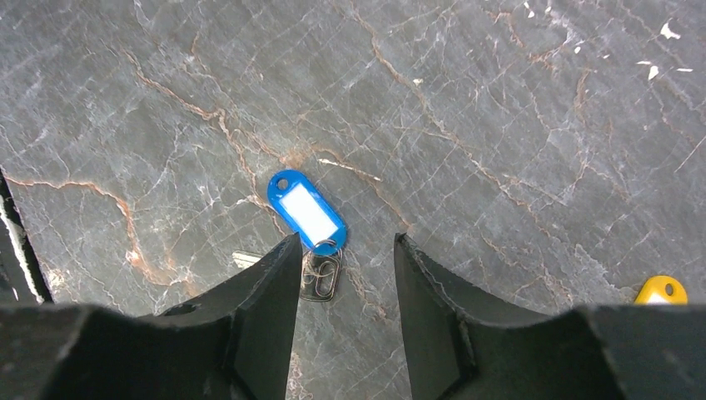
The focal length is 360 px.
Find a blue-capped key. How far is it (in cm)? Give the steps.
Position in the image: (297, 202)
Endpoints: (274, 174), (338, 249)
Apparent span = sqrt((338 - 274)^2 + (249 - 174)^2) = 99 px
True span: about 4.9 cm
Distance = focal length * true span / apparent span = 360 * 4.9 / 99 = 17.8 cm
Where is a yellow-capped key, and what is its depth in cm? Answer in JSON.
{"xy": [663, 291], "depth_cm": 17.6}
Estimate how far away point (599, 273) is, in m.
0.18
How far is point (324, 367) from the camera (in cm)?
17.3
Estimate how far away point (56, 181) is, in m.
0.18
